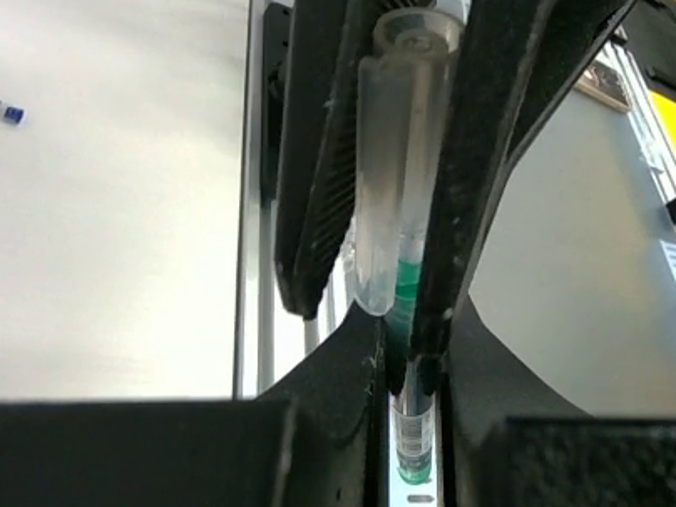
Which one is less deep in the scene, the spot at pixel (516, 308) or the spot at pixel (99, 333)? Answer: spot at pixel (99, 333)
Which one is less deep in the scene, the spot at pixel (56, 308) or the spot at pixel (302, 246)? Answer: spot at pixel (302, 246)
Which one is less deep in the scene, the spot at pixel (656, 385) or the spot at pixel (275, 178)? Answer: spot at pixel (275, 178)
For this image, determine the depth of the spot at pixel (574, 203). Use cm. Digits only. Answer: 63.8
